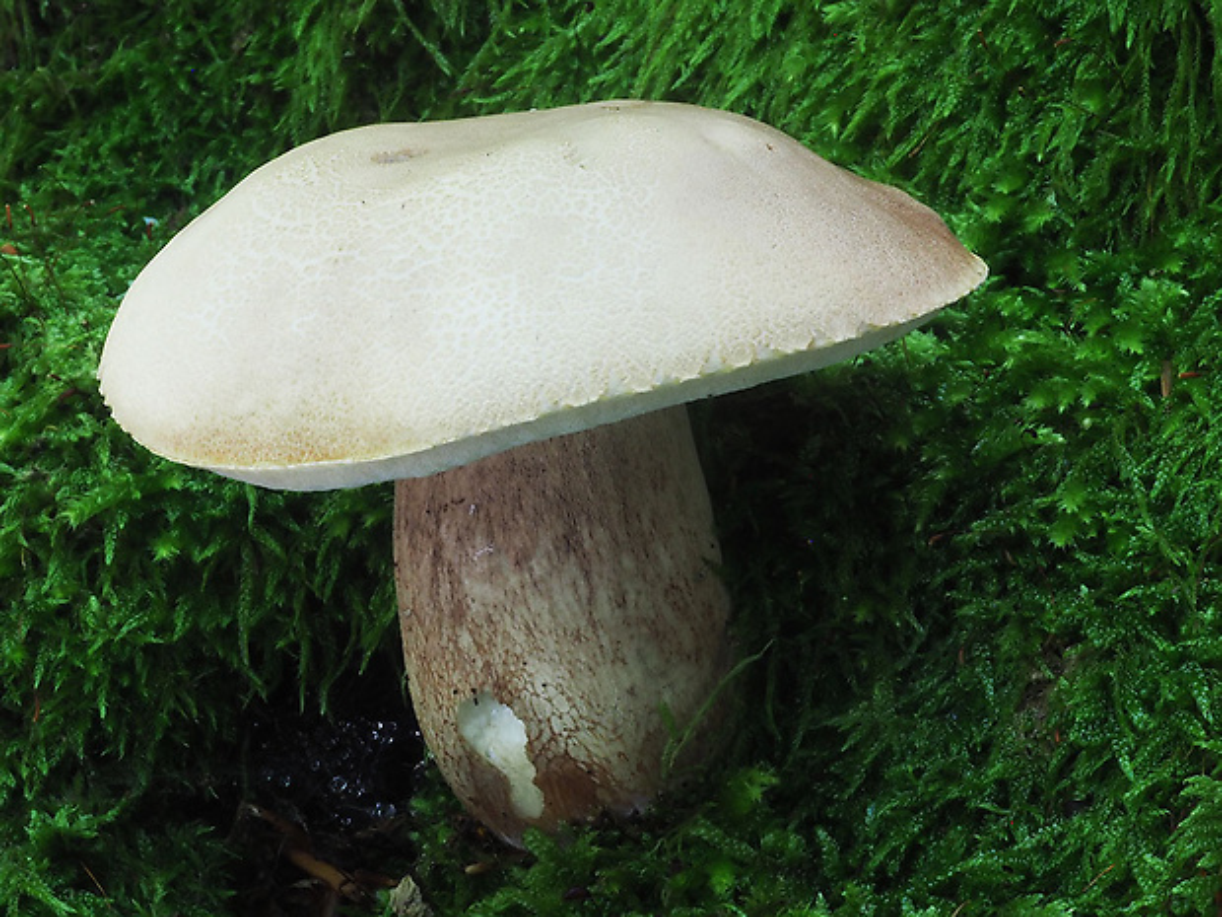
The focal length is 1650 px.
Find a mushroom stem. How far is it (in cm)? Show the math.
Location: (560, 618)
Opposite edges: (513, 839), (604, 428)
Apparent size = √((604 - 513)² + (839 - 428)²) = 421 px
Physical size ≈ 6.5 cm
Distance = focal length · physical size / apparent size = 1650 · 6.5 / 421 = 25.5 cm
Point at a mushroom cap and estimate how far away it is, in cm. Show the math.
Location: (509, 290)
Opposite edges: (107, 353), (935, 219)
Apparent size = √((935 - 107)² + (353 - 219)²) = 839 px
Physical size ≈ 10.7 cm
Distance = focal length · physical size / apparent size = 1650 · 10.7 / 839 = 21.0 cm
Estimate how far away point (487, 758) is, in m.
0.260
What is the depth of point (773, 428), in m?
0.293
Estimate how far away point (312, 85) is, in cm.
33.1
